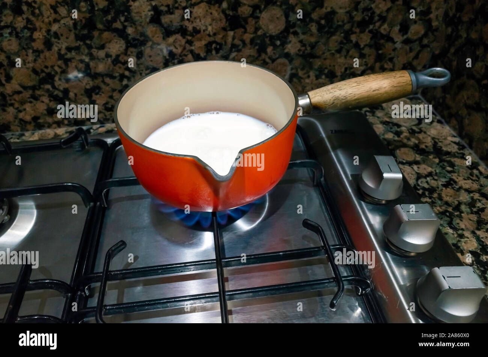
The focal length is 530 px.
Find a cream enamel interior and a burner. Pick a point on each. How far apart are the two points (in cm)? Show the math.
Cream enamel interior: at (204, 96), depth ~ 55.9 cm
Burner: at (204, 216), depth ~ 52.3 cm
Difference in the image plane ~ 12.5 cm
Depth difference = 55.9 - 52.3 = 3.6 cm
Distance = sqrt(difference in the image plane**2 + depth difference**2) = sqrt(12.5**2 + 3.6**2) = 13.0 cm
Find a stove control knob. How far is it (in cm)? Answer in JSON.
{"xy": [411, 227], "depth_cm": 44.8}
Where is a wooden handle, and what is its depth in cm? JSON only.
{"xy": [362, 91], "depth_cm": 51.9}
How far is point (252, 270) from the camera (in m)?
0.48
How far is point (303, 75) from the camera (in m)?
0.63
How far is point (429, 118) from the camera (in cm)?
64.2
